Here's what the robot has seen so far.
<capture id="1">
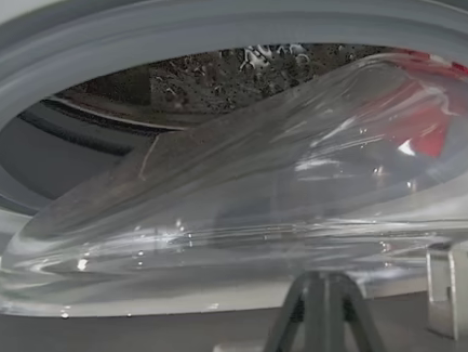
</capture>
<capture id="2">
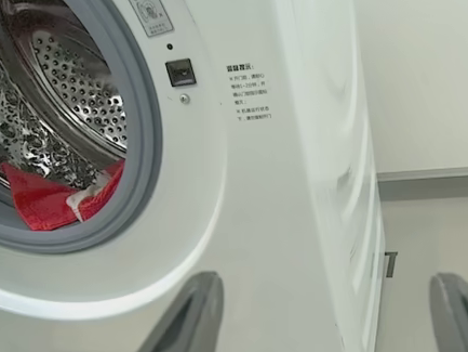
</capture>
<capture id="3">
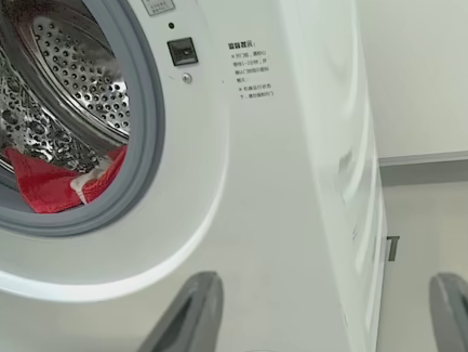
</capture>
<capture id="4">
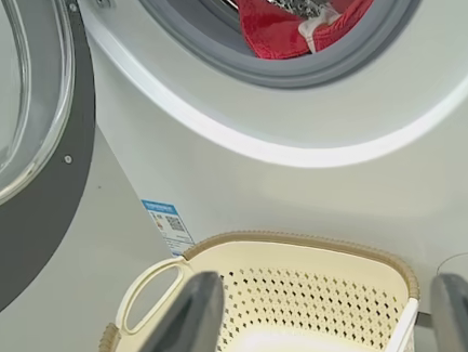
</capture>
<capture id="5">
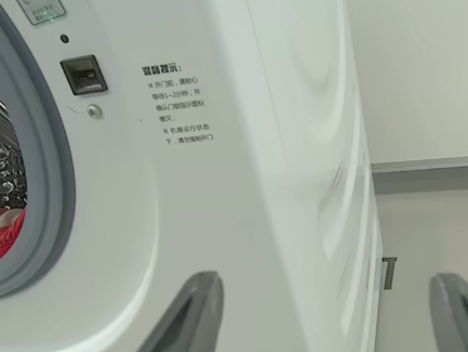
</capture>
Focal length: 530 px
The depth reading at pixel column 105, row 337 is 44 centimeters.
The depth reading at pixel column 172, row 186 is 35 centimeters.
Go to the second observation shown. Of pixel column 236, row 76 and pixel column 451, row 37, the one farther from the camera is pixel column 451, row 37.
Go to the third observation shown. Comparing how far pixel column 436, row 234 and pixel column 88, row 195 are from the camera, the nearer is pixel column 88, row 195.
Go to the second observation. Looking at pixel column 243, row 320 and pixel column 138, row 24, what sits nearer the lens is pixel column 138, row 24.
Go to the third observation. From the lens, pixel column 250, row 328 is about 59 centimeters away.
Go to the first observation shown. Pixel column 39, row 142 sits 38 centimeters from the camera.
